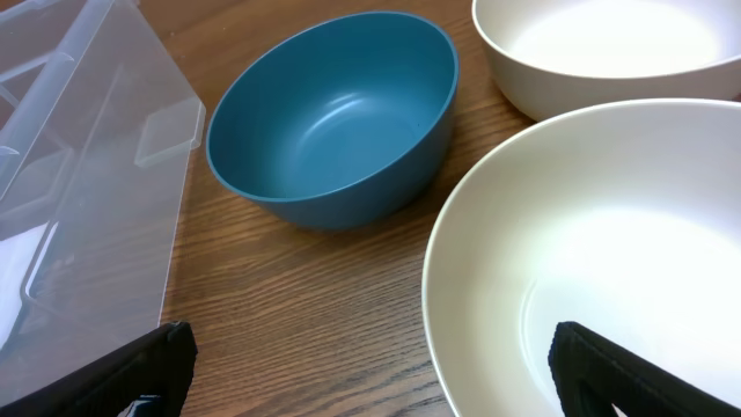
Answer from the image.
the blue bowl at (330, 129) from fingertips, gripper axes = 0.031 m to the left / 0.002 m up / 0.230 m forward
